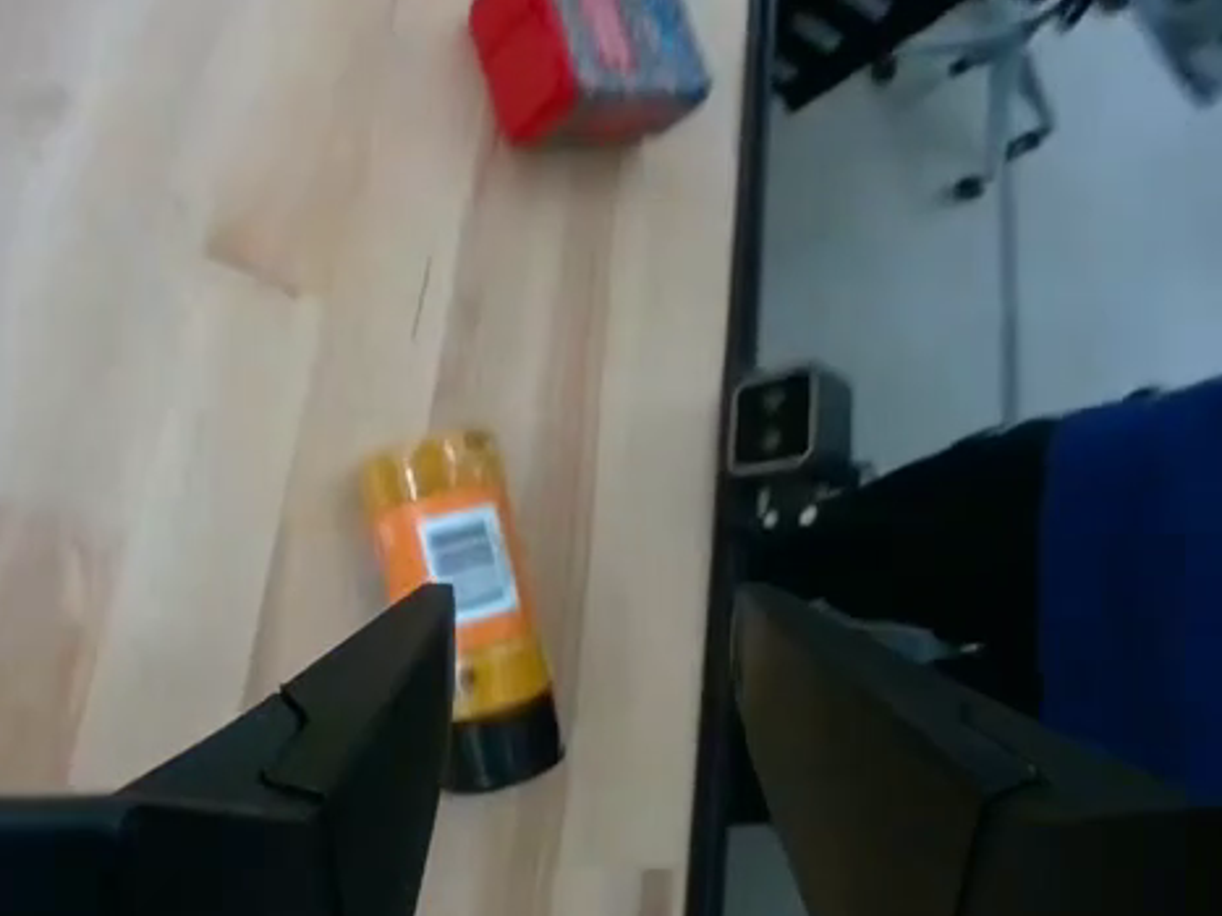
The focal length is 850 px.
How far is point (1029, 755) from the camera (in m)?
0.064
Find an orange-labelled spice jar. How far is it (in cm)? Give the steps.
Pixel: (438, 501)
Edge pixels: (422, 440), (506, 783)
Size in pixels = √((506 - 422)² + (783 - 440)²) = 353 px
Actual size ≈ 10.7 cm
Distance = focal length × actual size / size in pixels = 850 × 10.7 / 353 = 25.8 cm
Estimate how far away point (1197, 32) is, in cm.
179.9
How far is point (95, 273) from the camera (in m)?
0.260
